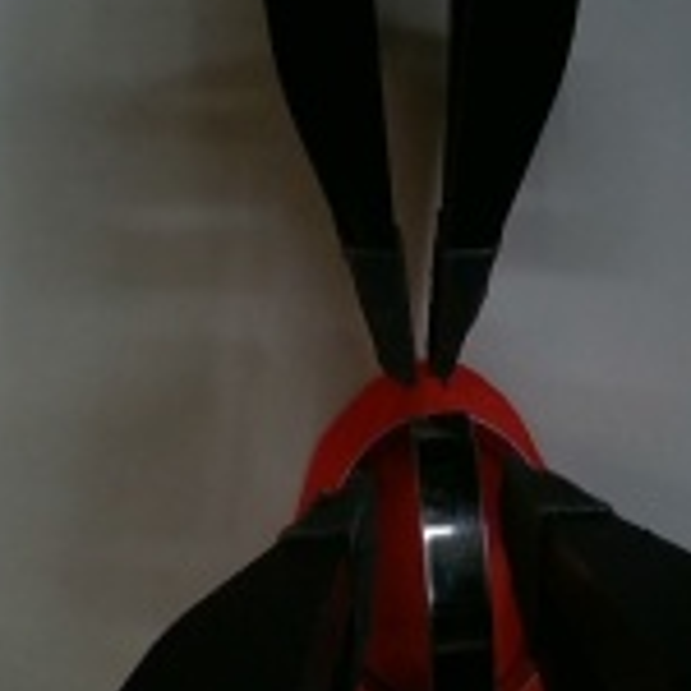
1. What's the camera's distance to pixel <52, 209>, in centimeters? Tell me briefly.
Depth: 21.9 centimeters.
2. Pixel <39, 587> vs pixel <661, 605>, which is nearer the lens? Tell me briefly.
Pretty sure it's pixel <661, 605>.
3. Estimate how far from the lens pixel <232, 375> is. Answer in centimeters. Tell me briefly.
It's 20.5 centimeters away.
4. I need to know which of pixel <522, 347> and pixel <287, 559> is farther from the camera. Tell me briefly.
Pixel <522, 347> is further.
